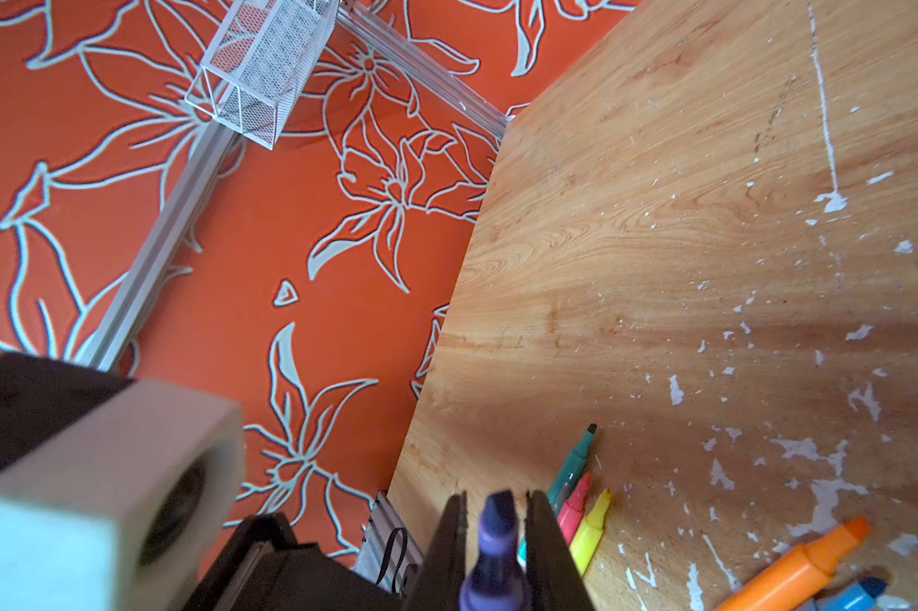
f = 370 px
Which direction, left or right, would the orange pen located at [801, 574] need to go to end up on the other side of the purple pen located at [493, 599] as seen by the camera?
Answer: left
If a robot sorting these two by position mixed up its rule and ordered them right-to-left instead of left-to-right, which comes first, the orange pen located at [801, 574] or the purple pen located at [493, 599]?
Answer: the orange pen
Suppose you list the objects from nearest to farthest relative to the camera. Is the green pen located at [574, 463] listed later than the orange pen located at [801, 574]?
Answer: yes
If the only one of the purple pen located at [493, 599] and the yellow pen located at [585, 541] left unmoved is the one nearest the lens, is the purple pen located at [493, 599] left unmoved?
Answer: yes
